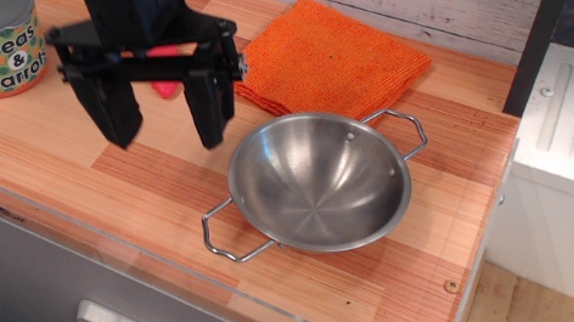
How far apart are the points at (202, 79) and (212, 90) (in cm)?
0.8
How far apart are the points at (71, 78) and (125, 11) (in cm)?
5.6
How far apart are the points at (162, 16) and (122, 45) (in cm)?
2.4
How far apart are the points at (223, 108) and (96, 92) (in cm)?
6.5
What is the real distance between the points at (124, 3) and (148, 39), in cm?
2.1
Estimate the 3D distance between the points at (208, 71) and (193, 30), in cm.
2.0
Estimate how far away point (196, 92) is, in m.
0.35
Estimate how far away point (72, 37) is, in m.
0.37
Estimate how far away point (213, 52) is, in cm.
34.6
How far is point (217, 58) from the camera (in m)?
0.35
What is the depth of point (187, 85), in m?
0.35
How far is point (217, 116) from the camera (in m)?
0.36
